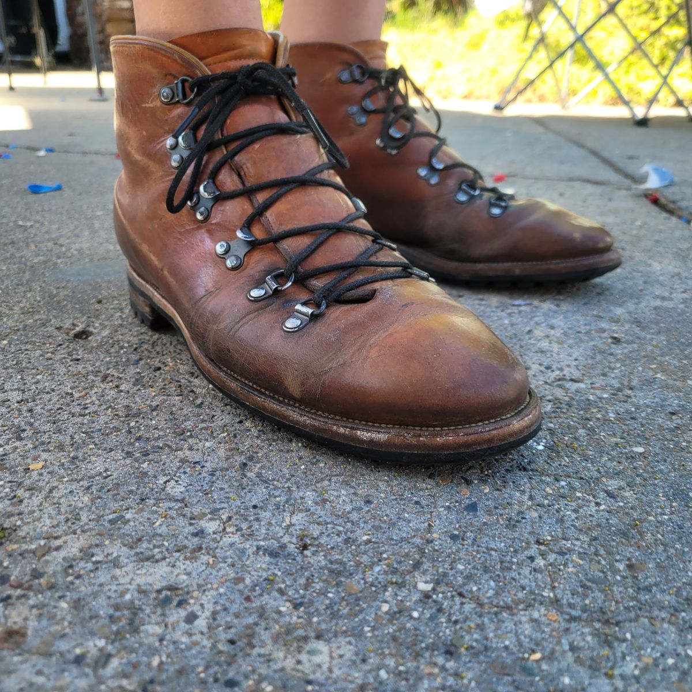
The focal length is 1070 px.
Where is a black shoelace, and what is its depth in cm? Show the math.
Position in the image: (194, 155)
Endpoints: (185, 76), (357, 286)
Apparent size = √((357 - 185)² + (286 - 76)²) = 271 px
Real size ≈ 13.1 cm
Depth = focal length × real size / apparent size = 1070 × 13.1 / 271 = 51.7 cm
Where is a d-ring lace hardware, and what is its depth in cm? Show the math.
Position in the image: (270, 286)
Endpoints: (248, 299), (294, 274)
Apparent size = √((294 - 248)² + (299 - 274)²) = 52 px
Real size ≈ 2.5 cm
Depth = focal length × real size / apparent size = 1070 × 2.5 / 52 = 51.4 cm
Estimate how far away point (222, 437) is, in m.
0.487
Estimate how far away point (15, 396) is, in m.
0.513
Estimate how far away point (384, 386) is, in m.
0.455
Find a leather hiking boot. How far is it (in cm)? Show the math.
Position in the image: (290, 264)
Endpoints: (111, 42), (463, 458)
Apparent size = √((463 - 111)² + (458 - 42)²) = 545 px
Real size ≈ 25.9 cm
Depth = focal length × real size / apparent size = 1070 × 25.9 / 545 = 50.8 cm
